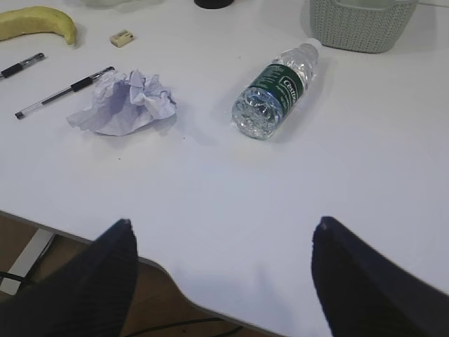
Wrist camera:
> if the hand moves 240 millimetres straight ahead, does it still fall short of the white cap near (312, 41)
Yes or no?
Yes
> The bottle near (267, 101) sideways from the fingers: how far (millimeters)? Roughly is fine. Reply in plain English.
The lateral move that lines the hand up with the bottle near (267, 101) is 57 millimetres right.
> In the wrist image, what vertical offset does the white cap near (312, 41) have from the end effector's pointing axis (millimeters)? Roughly is fine. Reply in plain English.
The up/down move of the end effector in its own frame that lines it up with the white cap near (312, 41) is 17 millimetres up.
> What forward advance puts the fingertips level with the bottle near (267, 101) (millimeters)? Roughly is fine. Reply in plain English.
Along where the gripper points, the separation between its tips and the bottle near (267, 101) is 285 millimetres.
> In this image, how far are the gripper's fingertips from the paper near (123, 103) (millimeters)? Roughly is fine. Reply in plain English.
Distance from the claw tips to the paper near (123, 103) is estimated at 355 millimetres.
> Is the white cap near (312, 41) right of the gripper or left of it? Reply in plain English.
The white cap near (312, 41) is positioned to the gripper's right.
